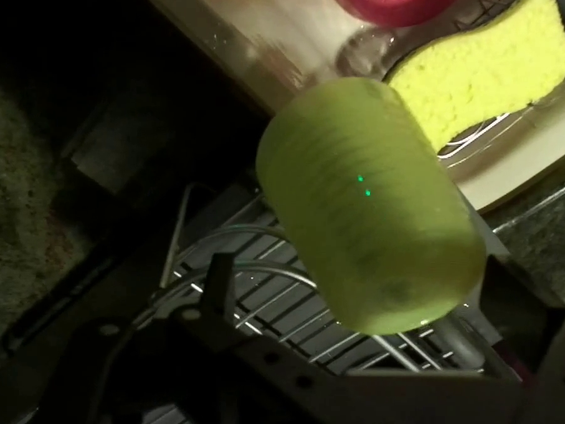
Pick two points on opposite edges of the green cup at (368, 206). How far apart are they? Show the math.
True size ~ 6.2 cm
Edge pixels: (296, 250), (440, 164)
Size in pixels = sqrt((440 - 296)**2 + (250 - 164)**2) = 168 px
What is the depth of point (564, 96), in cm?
32.8
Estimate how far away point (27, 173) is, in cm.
28.9
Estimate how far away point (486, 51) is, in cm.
30.5
